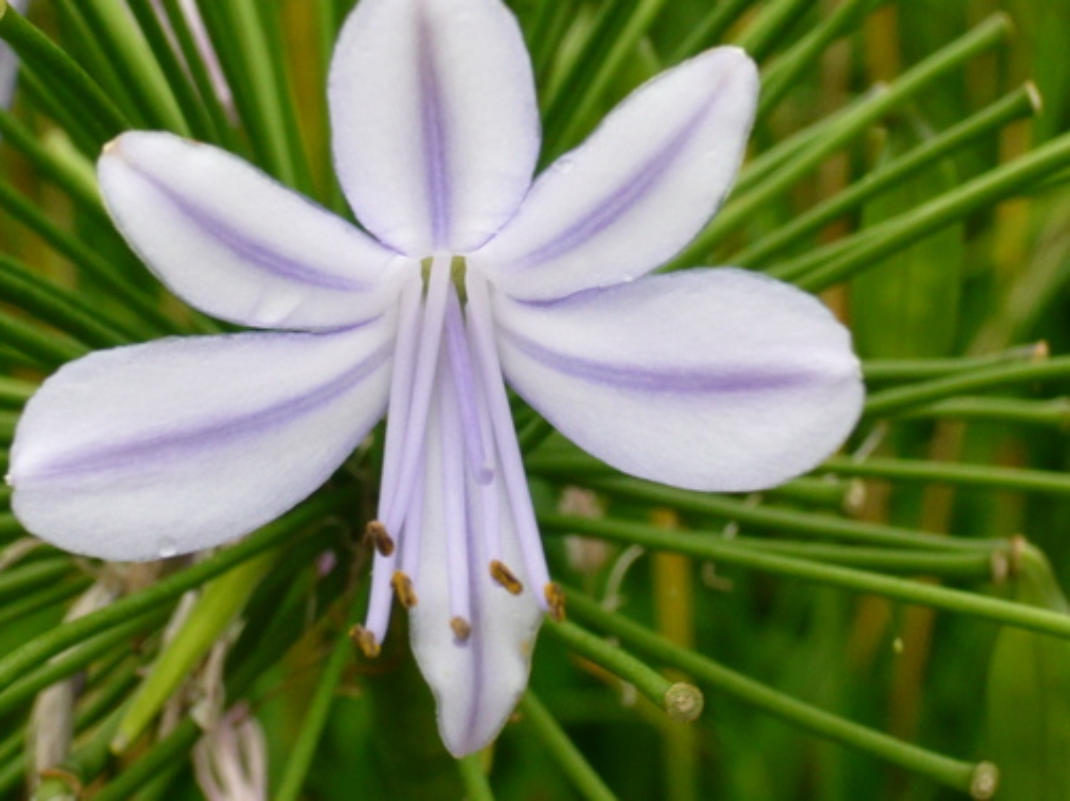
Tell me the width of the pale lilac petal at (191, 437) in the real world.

1.0 cm

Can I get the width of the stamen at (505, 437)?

0.1 cm

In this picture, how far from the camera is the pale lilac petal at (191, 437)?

12.2 cm

